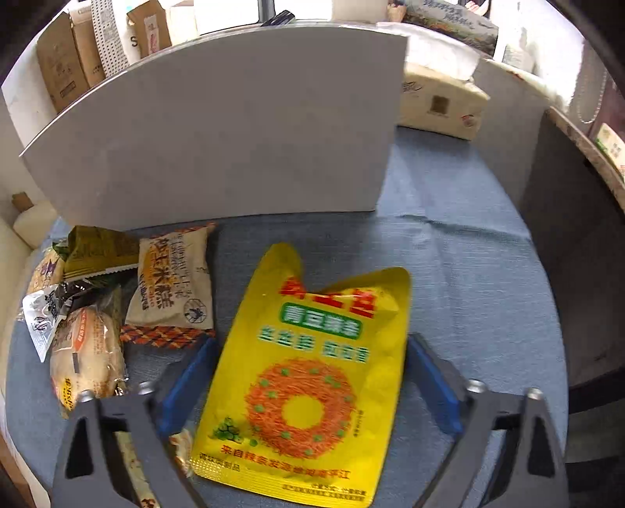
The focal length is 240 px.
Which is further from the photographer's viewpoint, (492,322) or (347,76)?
(492,322)

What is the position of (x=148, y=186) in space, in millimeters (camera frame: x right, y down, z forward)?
(-107, -56, 127)

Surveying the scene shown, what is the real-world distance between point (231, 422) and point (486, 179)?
29.6 centimetres

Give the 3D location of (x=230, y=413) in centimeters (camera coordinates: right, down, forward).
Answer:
(-3.0, 5.6, 7.9)

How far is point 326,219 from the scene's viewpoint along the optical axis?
0.160m

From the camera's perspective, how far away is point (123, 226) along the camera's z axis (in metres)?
0.157

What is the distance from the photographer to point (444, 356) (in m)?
0.112

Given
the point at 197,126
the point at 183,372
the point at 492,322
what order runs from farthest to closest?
the point at 492,322, the point at 197,126, the point at 183,372

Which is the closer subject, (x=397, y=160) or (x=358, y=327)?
(x=358, y=327)

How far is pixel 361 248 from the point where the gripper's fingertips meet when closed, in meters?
0.063

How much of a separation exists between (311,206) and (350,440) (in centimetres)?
13.8

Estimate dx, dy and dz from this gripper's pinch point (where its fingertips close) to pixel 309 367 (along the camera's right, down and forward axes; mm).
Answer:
(-1, 2, -39)

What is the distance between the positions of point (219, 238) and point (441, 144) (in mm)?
260

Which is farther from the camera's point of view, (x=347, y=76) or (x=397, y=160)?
(x=397, y=160)

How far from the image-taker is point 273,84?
0.278 feet

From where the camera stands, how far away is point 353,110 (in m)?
0.098

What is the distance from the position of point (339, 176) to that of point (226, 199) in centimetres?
7.4

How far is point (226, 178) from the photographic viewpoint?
0.433ft

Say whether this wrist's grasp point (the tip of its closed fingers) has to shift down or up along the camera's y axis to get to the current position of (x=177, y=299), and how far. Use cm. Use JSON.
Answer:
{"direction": "up", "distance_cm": 2.1}

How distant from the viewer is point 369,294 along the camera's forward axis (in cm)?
11.0

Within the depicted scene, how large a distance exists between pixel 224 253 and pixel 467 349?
0.530ft

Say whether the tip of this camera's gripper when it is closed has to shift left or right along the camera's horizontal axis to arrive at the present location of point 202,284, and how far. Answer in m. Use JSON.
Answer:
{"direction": "left", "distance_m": 0.061}

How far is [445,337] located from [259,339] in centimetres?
10.1

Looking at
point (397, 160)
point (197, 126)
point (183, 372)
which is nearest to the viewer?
point (183, 372)

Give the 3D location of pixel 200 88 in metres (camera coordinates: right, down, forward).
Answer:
(-0.051, -0.086, 0.080)

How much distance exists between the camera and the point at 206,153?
0.115 m

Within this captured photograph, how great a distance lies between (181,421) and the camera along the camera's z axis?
6.5 cm
